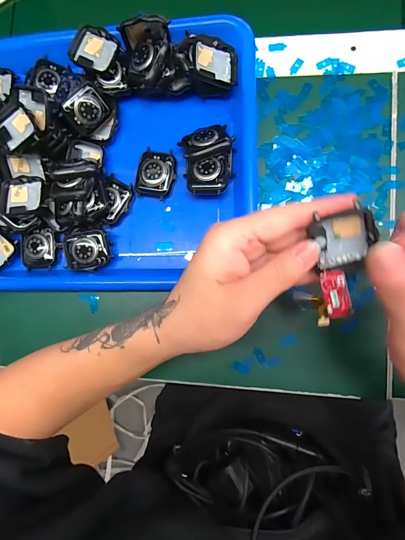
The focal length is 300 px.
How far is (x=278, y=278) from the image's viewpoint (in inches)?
7.05

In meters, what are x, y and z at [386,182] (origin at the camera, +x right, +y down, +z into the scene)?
(0.168, -0.080, 0.272)

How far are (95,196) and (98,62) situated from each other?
12.6 cm

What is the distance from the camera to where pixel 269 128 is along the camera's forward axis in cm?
28.7

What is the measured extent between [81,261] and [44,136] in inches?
4.57

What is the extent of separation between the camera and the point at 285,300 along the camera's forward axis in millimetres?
267

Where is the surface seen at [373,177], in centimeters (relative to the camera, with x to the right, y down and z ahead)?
(15.8, -8.6, 27.4)

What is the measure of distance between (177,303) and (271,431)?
0.263m

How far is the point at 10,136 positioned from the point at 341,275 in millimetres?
305

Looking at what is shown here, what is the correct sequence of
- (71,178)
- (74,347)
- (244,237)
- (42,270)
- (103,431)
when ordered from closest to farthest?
(244,237) → (74,347) → (71,178) → (42,270) → (103,431)

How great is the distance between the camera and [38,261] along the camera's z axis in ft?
0.982

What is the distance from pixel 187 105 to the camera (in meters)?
0.306

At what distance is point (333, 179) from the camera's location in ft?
0.916

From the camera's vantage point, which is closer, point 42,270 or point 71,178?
point 71,178

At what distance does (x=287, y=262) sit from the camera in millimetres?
180

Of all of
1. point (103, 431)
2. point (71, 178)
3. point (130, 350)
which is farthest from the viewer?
point (103, 431)

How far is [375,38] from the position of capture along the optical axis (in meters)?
0.282

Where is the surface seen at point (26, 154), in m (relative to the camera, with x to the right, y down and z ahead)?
(-0.165, -0.108, 0.279)

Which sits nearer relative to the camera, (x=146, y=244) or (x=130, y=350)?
(x=130, y=350)

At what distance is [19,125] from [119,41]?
4.72 inches

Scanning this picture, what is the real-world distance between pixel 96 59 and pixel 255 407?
1.382 feet

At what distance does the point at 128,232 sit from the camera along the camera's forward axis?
0.300 m

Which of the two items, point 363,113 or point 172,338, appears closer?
point 172,338
